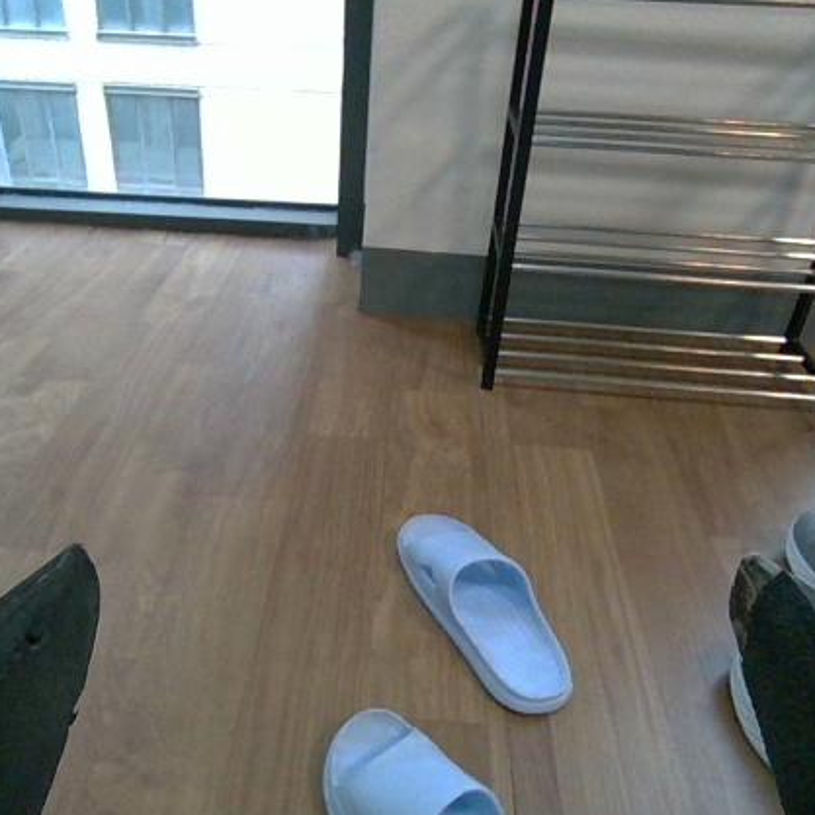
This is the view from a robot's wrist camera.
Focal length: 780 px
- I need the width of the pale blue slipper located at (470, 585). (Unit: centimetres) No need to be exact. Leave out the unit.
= 9
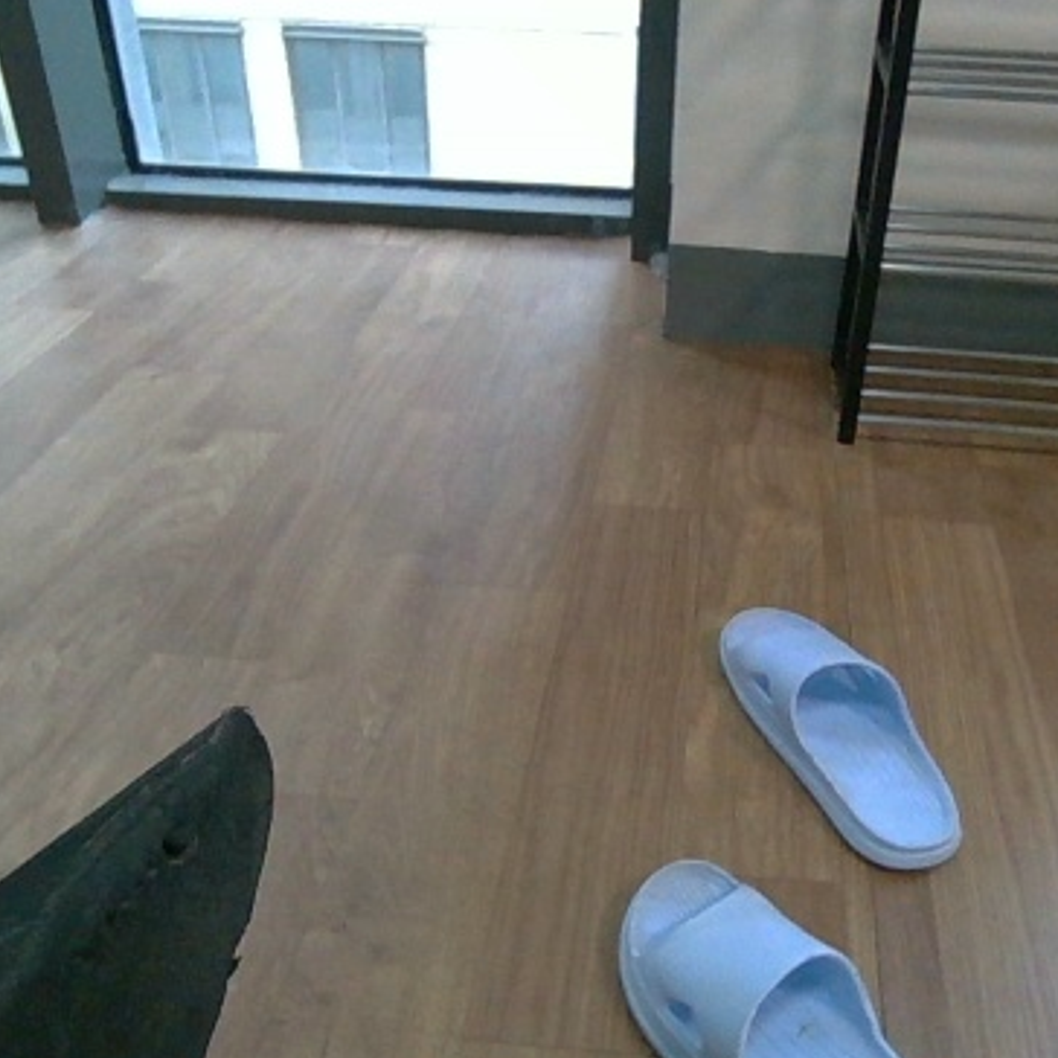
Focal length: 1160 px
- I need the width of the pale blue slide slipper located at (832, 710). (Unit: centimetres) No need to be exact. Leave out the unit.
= 9
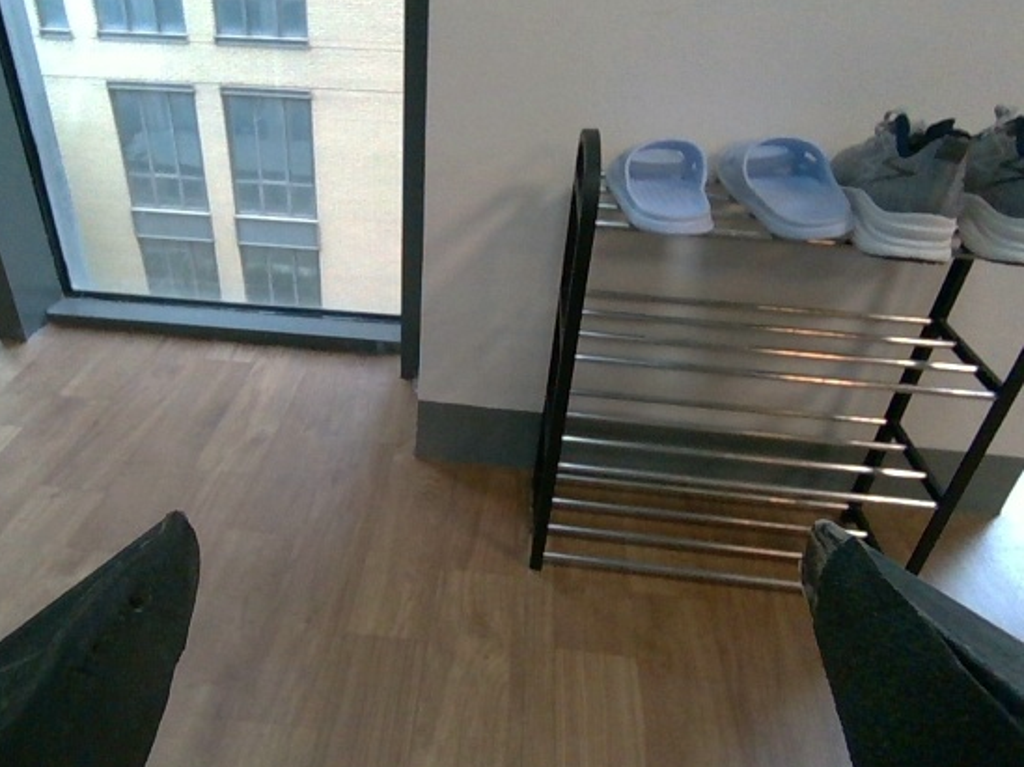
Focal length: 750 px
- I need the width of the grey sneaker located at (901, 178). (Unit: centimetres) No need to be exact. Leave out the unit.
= 13
